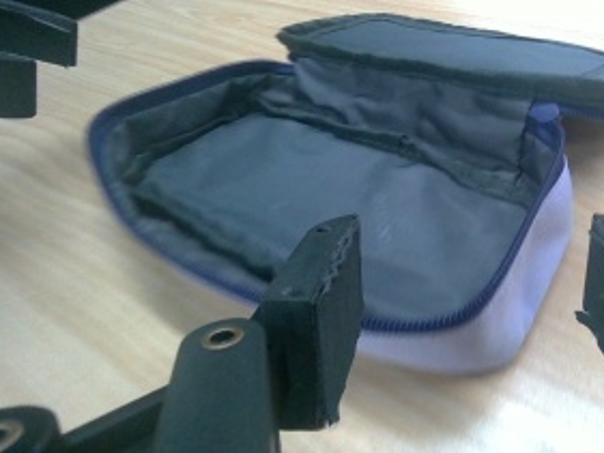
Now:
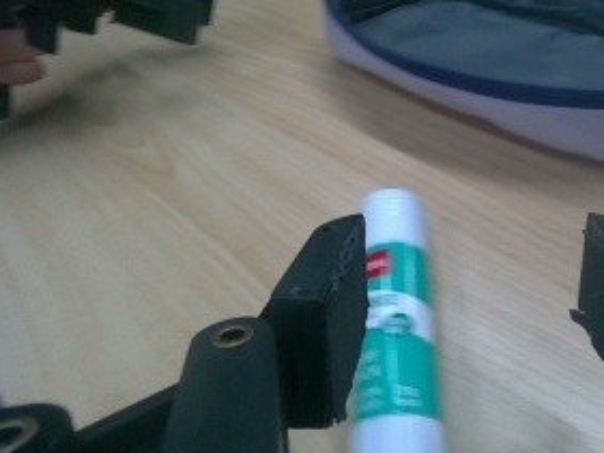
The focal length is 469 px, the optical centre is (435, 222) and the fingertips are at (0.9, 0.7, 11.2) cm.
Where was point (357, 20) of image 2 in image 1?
[161, 154]
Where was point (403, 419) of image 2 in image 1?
out of view
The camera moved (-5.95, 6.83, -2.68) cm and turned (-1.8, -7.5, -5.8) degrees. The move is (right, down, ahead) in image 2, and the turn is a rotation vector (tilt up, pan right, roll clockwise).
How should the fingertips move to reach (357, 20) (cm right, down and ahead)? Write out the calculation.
Same point in image 1: (161, 154)
Lens distortion: small
With the camera's turn undone = (161, 154) rotated by (1.8, 7.5, 5.8) degrees = (245, 121)
Shift in x = 245 - 357 = -112 px
Pixels from centre = 245 - 435 = -190 px
Depth = (focal length × move right - pixels from centre × move ahead) / shift = (469 × (-5.95) - (-190) × (-2.68)) / (-112) = (-2790.55 - 509.2) / (-112) = -3299.75 / (-112) = 29.5 cm
Right of the camera = (x - centre x) × depth / focal length = (357 - 435) × 29.5 / 469 = -4.9 cm
Down from the camera = (y - centre y) × depth / focal length = (20 - 222) × 29.5 / 469 = -12.7 cm
From the fingertips = (right, down, depth) - fingertips = (-4.9, -12.7, 29.5) - (0.9, 0.7, 11.2) = (-5.8, -13.4, 18.3) cm
Between the fingers? no
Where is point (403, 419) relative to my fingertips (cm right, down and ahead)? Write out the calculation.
Same point in image 1: out of view, so can't triangulate
Estimated depth ≈ 11.9 cm
Right of the camera = (x - centre x) × depth / focal length = (403 - 435) × 11.9 / 469 = -0.8 cm
Down from the camera = (y - centre y) × depth / focal length = (419 - 222) × 11.9 / 469 = 5.0 cm
From the fingertips = (right, down, depth) - fingertips = (-0.8, 5.0, 11.9) - (0.9, 0.7, 11.2) = (-1.7, 4.3, 0.7) cm
Between the fingers? no
